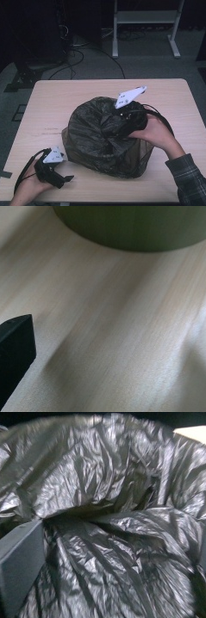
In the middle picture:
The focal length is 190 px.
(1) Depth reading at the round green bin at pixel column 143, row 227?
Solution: 10.9 cm
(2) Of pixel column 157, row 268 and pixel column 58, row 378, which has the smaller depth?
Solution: Pixel column 58, row 378
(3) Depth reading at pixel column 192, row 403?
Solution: 9.4 cm
